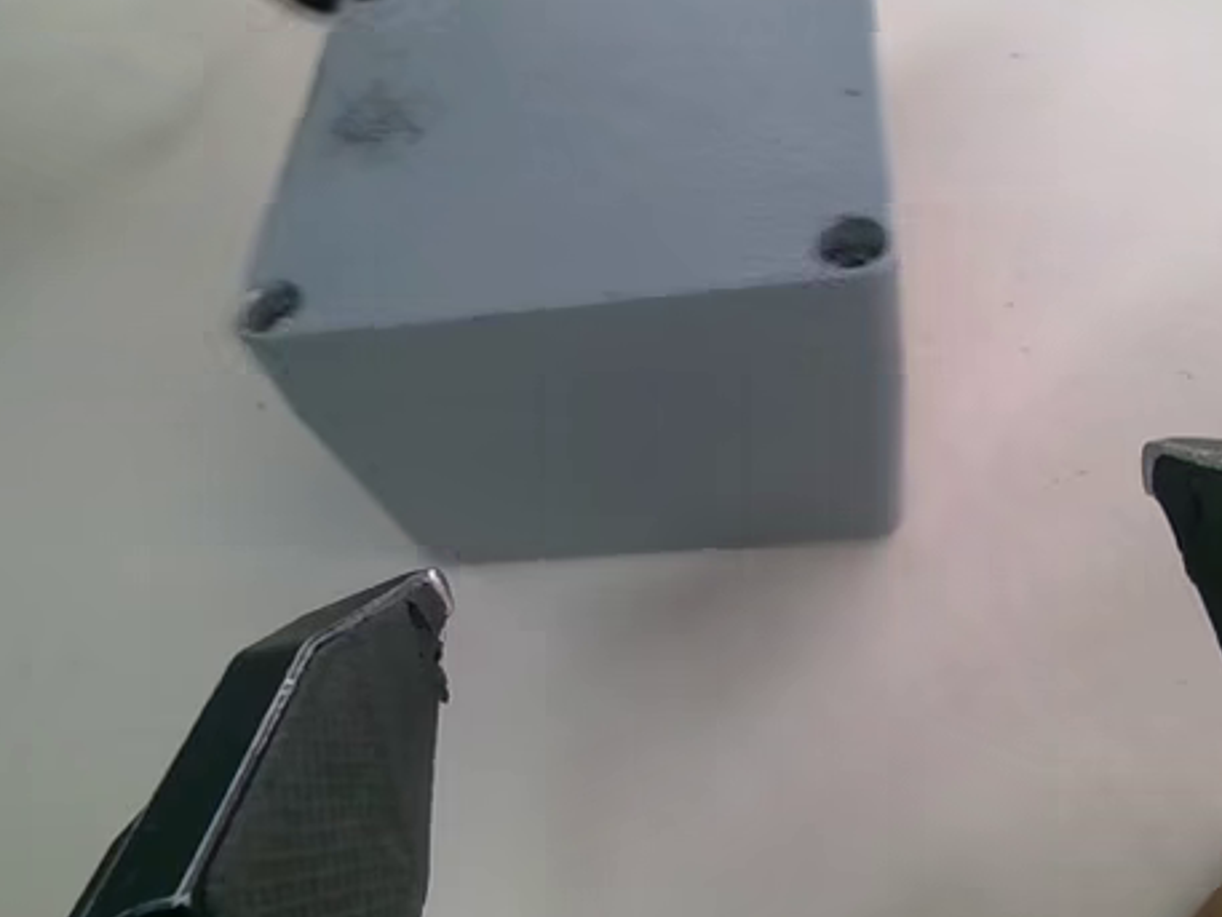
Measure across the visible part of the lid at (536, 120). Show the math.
Physical size ≈ 7.2 cm
Edge pixels: (295, 148), (875, 83)
Size in the image = √((875 - 295)² + (148 - 83)²) = 584 px
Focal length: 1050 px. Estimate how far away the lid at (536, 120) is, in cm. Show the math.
Depth = focal length × physical size / size in the image = 1050 × 7.2 / 584 = 12.9 cm
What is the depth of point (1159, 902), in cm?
12.6
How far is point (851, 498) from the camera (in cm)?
14.3
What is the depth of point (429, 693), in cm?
10.0
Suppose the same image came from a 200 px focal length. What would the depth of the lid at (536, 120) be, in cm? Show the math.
Depth = focal length × physical size / size in the image = 200 × 7.2 / 584 = 2.5 cm
